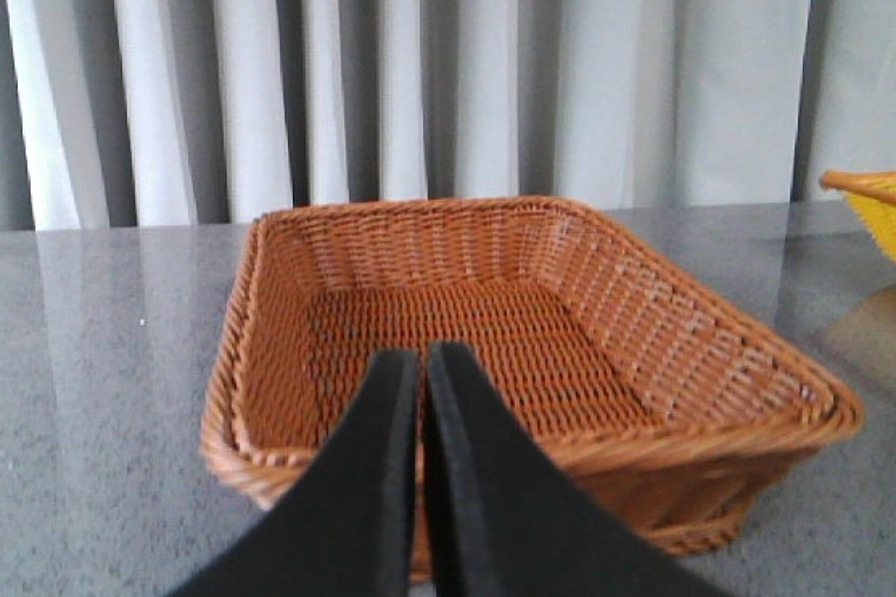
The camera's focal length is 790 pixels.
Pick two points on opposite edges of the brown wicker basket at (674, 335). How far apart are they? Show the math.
True size: about 25.4 cm
Opposite edges: (224, 332), (857, 402)
Apparent size = sqrt((857 - 224)^2 + (402 - 332)^2) = 637 px
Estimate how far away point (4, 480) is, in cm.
35.6
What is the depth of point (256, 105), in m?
0.74
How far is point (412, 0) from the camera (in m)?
0.73
